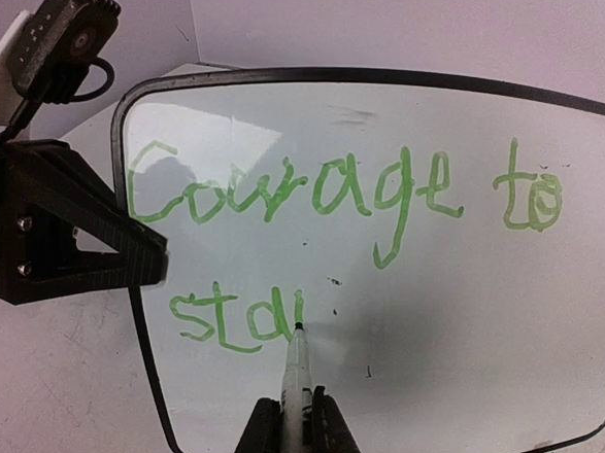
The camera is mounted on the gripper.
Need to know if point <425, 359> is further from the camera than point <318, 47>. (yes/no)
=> no
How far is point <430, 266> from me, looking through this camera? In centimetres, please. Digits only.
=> 13.5
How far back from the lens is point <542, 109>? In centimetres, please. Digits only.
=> 11.7
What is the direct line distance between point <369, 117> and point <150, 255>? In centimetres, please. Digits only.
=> 10.0
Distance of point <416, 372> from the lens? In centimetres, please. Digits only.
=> 14.7
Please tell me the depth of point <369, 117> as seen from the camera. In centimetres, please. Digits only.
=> 12.3
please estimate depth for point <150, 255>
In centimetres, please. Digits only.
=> 13.3
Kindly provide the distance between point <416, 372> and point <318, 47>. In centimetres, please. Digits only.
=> 57.8
